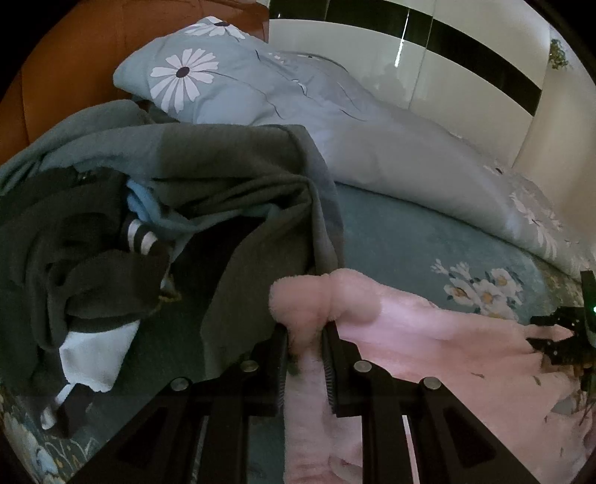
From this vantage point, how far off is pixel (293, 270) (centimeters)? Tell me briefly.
Pixel (293, 270) lies at roughly 15.7 cm from the camera.

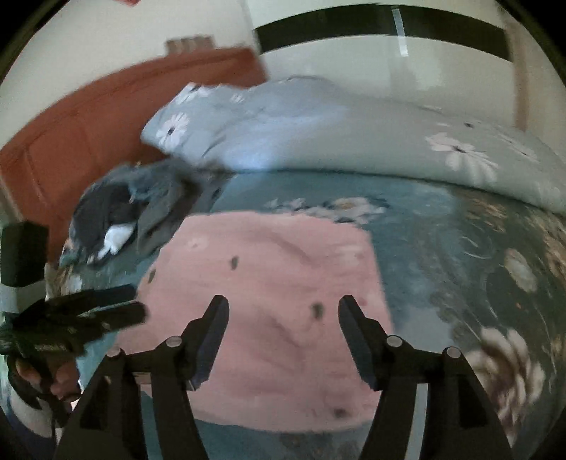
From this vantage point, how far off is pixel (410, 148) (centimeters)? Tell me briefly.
Pixel (410, 148) lies at roughly 37.6 cm from the camera.

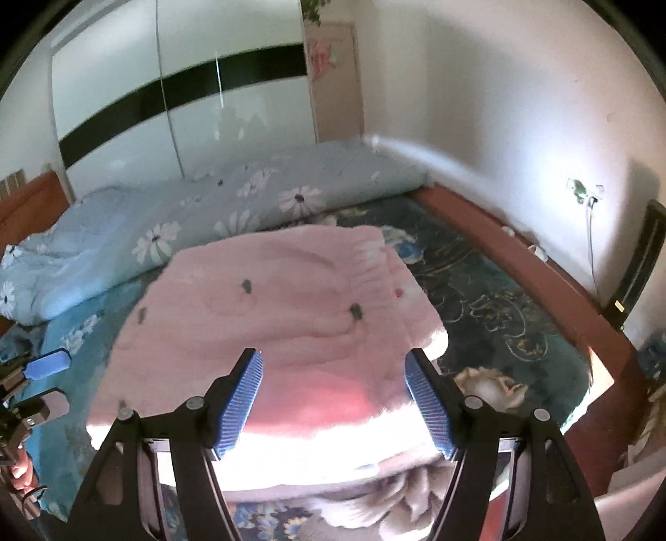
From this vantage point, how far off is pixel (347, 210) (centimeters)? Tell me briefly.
Pixel (347, 210) lies at roughly 71.1 cm from the camera.

